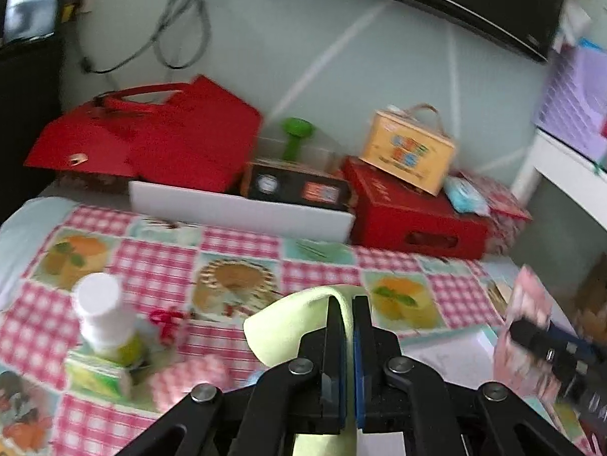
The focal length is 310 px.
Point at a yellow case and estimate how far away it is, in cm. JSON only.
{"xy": [407, 150], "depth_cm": 67.8}
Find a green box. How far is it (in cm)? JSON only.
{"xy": [99, 376], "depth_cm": 18.2}
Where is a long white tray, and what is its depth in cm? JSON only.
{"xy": [239, 205], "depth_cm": 49.1}
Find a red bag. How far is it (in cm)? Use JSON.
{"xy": [154, 132], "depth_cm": 41.5}
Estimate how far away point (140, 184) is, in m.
0.441
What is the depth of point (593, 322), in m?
0.584
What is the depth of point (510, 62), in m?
0.699
